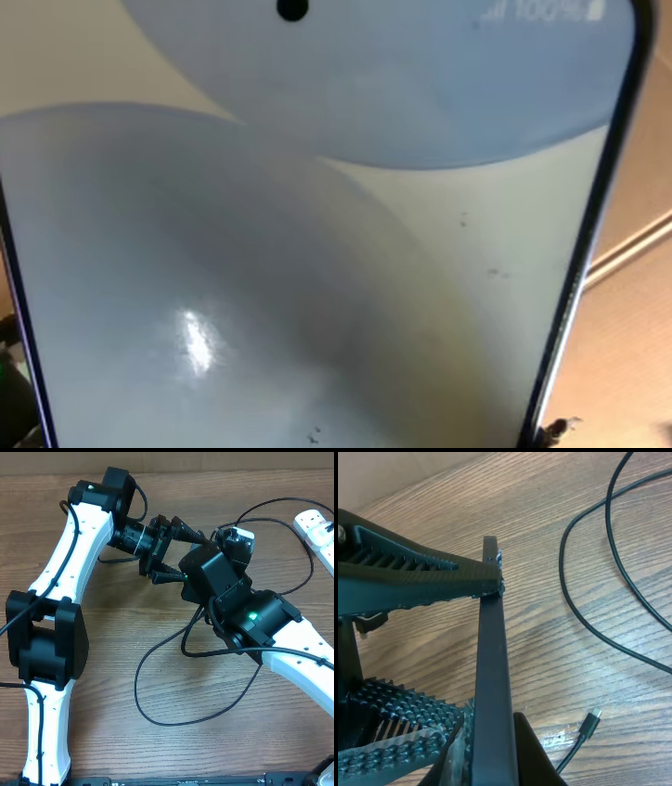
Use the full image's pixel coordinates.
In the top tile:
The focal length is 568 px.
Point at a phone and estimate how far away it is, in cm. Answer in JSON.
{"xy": [293, 272], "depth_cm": 7.5}
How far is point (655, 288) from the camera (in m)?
0.75
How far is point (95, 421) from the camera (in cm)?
8.6
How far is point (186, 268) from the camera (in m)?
0.07
